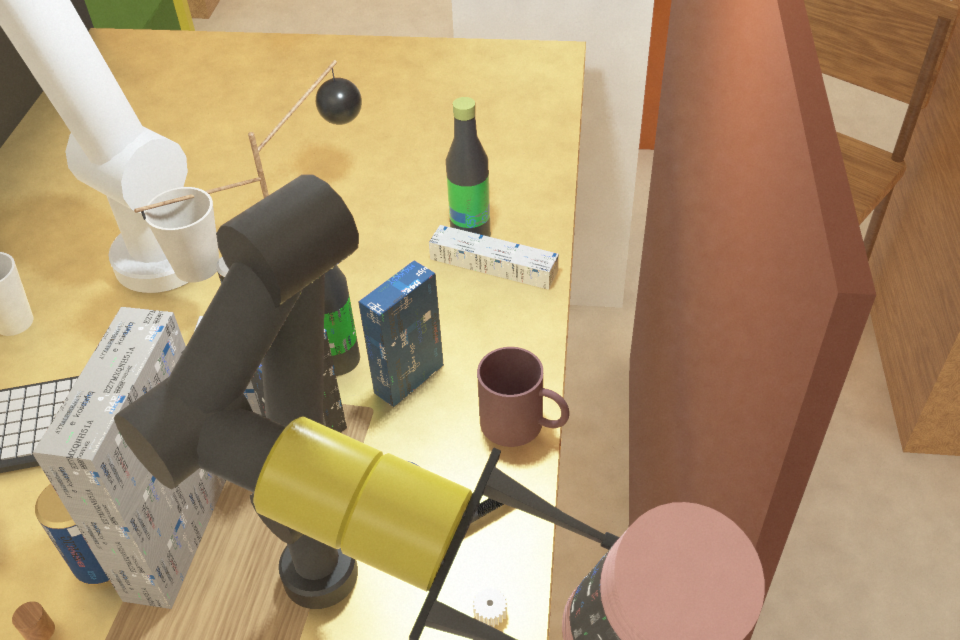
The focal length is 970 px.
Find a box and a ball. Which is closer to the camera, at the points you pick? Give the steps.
Box: at (109, 477), depth ≈ 88.5 cm
Ball: at (338, 101), depth ≈ 135.0 cm
Comparison: 88.5 < 135.0
Answer: box
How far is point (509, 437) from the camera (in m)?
1.17
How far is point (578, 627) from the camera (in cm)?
59.1
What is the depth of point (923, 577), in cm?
203.2
